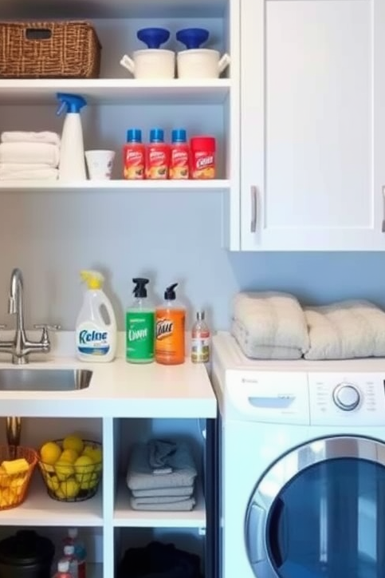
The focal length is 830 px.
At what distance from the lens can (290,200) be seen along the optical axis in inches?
97.5

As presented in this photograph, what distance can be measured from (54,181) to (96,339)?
531 mm

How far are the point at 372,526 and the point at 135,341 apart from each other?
0.96 m

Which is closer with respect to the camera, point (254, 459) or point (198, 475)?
point (254, 459)

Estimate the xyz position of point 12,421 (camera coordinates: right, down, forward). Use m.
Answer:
(-0.60, 0.44, 2.72)

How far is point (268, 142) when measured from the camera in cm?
246

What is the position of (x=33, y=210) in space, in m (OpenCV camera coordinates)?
(-0.54, -0.27, 2.78)

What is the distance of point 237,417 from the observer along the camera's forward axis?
209cm

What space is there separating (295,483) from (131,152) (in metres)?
1.09

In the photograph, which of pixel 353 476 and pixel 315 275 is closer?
pixel 353 476

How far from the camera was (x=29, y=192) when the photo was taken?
2763 millimetres

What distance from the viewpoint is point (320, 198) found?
2482 mm

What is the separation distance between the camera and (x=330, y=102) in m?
2.47

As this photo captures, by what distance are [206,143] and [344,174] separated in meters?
0.42

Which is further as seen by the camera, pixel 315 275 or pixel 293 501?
pixel 315 275

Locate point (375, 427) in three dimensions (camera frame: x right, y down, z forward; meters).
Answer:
(0.45, 0.34, 2.09)

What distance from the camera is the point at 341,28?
246cm

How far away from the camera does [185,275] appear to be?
9.23 ft

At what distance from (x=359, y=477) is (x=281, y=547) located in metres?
0.26

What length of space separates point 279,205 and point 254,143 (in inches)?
7.7

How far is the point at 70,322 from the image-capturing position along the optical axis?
9.21 ft
